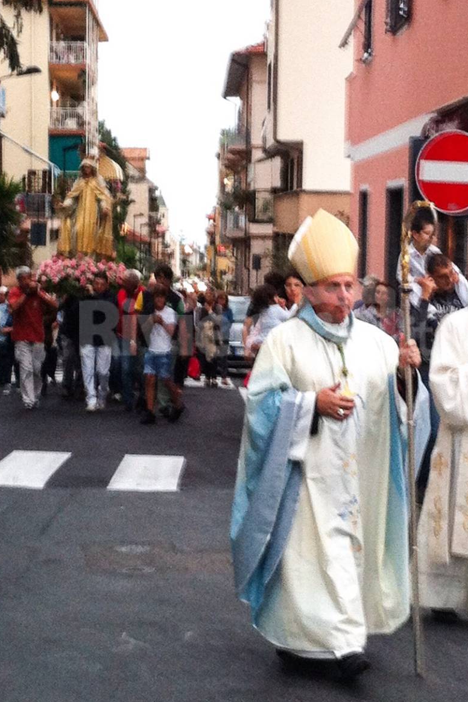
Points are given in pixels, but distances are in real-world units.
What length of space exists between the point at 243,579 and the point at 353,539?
484 millimetres

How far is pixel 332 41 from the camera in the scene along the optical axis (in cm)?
4626

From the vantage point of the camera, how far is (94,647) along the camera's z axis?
6933mm

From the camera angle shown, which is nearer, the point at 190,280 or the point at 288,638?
the point at 288,638

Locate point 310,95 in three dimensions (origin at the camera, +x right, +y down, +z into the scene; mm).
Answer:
(2288, -7664, 46176)

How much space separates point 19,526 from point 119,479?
2.84m

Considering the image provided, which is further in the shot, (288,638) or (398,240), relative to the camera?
(398,240)

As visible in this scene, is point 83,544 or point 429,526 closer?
point 429,526

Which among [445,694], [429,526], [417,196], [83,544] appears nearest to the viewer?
[445,694]

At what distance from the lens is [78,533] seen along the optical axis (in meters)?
10.2

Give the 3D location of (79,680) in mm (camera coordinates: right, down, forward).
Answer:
(-629, 1340, 6320)

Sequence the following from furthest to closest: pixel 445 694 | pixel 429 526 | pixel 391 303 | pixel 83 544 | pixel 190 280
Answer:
pixel 190 280 → pixel 391 303 → pixel 83 544 → pixel 429 526 → pixel 445 694

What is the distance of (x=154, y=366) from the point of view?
18794mm

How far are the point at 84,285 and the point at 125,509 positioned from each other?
10760mm

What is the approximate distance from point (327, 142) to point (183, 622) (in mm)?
39278

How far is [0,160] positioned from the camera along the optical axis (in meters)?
59.1

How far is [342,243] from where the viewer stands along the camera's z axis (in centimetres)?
644

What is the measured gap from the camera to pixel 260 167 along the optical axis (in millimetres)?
56472

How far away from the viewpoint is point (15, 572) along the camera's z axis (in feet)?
28.7

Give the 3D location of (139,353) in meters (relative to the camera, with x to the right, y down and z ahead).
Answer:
(-1.25, 0.04, 20.47)

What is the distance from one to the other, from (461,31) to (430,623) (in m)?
9.85

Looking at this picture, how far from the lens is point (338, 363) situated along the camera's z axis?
6479mm

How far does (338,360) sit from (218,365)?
20.9 meters
